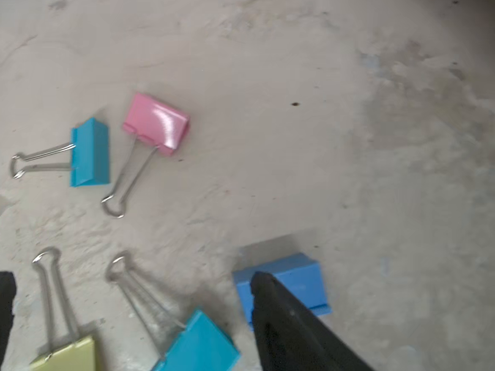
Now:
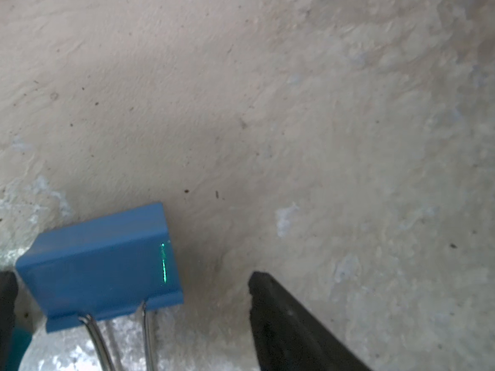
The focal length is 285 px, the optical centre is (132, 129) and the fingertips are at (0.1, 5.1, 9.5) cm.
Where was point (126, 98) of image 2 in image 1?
[270, 192]
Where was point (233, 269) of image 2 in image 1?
[355, 296]
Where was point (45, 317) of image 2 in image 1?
[244, 324]
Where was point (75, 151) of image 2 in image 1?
[243, 223]
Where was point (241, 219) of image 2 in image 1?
[355, 264]
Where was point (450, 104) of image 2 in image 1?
[480, 191]
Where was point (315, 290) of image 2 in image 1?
[417, 312]
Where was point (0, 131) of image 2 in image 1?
[198, 213]
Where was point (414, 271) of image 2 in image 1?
[486, 300]
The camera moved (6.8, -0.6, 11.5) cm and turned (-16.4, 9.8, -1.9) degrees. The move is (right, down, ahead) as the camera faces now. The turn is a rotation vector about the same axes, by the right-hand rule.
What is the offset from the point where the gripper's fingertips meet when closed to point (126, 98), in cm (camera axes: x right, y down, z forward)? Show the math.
In image 1: (270, 192)
Lens distortion: small
With the camera's turn undone = (270, 192) rotated by (16.4, -9.8, 1.9) degrees = (211, 111)
Parallax in x = 211 - 126 = 85 px
Pixels from centre = 211 - 132 = 79 px
Depth = (focal length * move right - pixels from centre * move ahead) / parallax = (285 * 6.8 - 79 * 11.5) / 85 = (1938 - 908.5) / 85 = 1029.5 / 85 = 12.1 cm
Right of the camera = (x - centre x) * depth / focal length = (126 - 132) * 12.1 / 285 = -0.3 cm
Down from the camera = (y - centre y) * depth / focal length = (98 - 129) * 12.1 / 285 = -1.3 cm
From the fingertips = (right, down, depth) - fingertips = (-0.3, -1.3, 12.1) - (0.1, 5.1, 9.5) = (-0.4, -6.4, 2.6) cm
If I closed now, would that point be between the fingertips? no
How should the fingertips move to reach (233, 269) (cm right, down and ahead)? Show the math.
In image 1: (355, 296)
Lens distortion: small, but non-square pixels can throw off triangulation
Depth: about 11.2 cm
Right of the camera: about 4.0 cm
Down from the camera: about 5.1 cm
From the fingertips = (right, down, depth) - fingertips = (4.0, 5.1, 11.2) - (0.1, 5.1, 9.5) = (3.9, 0.0, 1.7) cm
If I closed now, would that point be between the fingertips? no
